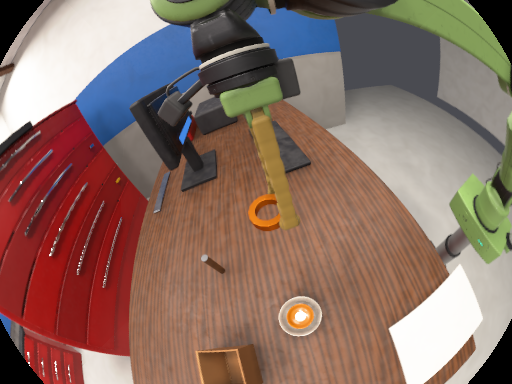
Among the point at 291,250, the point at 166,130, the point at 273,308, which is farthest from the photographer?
the point at 166,130

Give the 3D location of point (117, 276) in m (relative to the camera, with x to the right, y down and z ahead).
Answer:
(-1.452, 0.886, 1.236)

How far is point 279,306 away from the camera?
0.443 metres

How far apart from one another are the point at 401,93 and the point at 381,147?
3.639 meters

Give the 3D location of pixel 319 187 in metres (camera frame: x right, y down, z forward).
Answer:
(0.276, -0.020, 0.713)

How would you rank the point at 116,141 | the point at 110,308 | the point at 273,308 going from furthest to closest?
the point at 116,141 → the point at 110,308 → the point at 273,308

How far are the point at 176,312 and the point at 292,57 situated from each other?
2.805 metres

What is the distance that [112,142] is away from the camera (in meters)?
2.014

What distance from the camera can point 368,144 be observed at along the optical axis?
2202 mm

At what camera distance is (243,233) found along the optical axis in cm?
66.7

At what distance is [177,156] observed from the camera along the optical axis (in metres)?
0.718

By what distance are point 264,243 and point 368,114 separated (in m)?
3.655

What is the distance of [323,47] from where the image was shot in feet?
5.727

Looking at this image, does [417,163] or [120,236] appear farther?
[417,163]

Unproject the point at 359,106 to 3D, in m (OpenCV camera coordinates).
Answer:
(2.375, -1.962, 3.114)

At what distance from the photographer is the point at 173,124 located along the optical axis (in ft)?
0.484

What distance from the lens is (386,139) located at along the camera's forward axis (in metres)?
2.163

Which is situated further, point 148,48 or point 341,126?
point 341,126

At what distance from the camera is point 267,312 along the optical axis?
0.438 m

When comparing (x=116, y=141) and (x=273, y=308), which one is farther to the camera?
(x=116, y=141)

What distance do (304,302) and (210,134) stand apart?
1446mm

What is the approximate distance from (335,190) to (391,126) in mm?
3020

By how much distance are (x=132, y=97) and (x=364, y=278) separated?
113.69 inches
